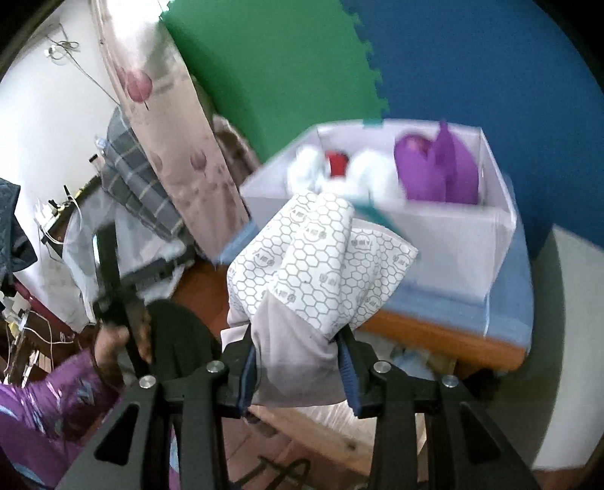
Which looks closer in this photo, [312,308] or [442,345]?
[312,308]

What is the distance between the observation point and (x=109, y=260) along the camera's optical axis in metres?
0.216

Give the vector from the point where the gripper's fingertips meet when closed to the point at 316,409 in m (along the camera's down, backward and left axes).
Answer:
(0.242, -0.236, -0.033)

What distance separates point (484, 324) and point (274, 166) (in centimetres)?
32.4

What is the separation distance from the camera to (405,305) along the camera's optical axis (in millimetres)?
218

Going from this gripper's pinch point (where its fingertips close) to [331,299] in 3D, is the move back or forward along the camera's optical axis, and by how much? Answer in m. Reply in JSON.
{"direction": "back", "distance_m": 0.028}

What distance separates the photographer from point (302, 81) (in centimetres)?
48.3

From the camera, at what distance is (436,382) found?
2.63 inches

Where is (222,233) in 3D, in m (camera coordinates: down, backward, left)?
(-0.097, -0.819, 0.275)

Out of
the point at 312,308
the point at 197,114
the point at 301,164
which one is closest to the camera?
the point at 312,308

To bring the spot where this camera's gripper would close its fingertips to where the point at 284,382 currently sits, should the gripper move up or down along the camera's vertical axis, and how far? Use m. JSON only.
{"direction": "down", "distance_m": 0.021}

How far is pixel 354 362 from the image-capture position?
0.264ft

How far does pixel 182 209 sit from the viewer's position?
750 millimetres

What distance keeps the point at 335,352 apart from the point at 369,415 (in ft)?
0.125

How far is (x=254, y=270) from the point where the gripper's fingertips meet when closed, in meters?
0.040

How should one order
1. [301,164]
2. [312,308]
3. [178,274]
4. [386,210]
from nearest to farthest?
1. [312,308]
2. [386,210]
3. [301,164]
4. [178,274]

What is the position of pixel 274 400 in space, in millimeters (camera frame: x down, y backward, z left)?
(73, -104, 12)

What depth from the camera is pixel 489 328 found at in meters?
0.164

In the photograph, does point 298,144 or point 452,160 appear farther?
point 298,144

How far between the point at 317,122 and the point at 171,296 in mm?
1102

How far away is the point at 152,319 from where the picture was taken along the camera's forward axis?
1.030 ft

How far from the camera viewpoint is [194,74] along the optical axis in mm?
612

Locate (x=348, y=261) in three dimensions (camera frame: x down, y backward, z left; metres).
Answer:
(0.001, -0.125, -0.028)

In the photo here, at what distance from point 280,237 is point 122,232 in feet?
3.860

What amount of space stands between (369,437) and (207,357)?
0.308 meters

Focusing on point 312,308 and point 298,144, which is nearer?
point 312,308

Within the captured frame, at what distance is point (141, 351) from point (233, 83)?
2.612ft
